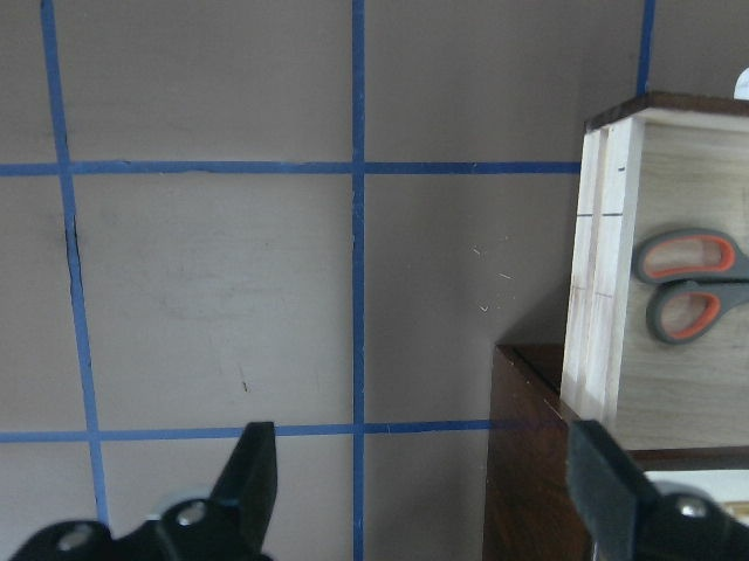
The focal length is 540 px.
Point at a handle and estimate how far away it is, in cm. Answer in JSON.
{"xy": [685, 309], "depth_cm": 37.8}
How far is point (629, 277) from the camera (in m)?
0.346
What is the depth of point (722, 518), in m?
0.104
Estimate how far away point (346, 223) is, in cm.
46.7
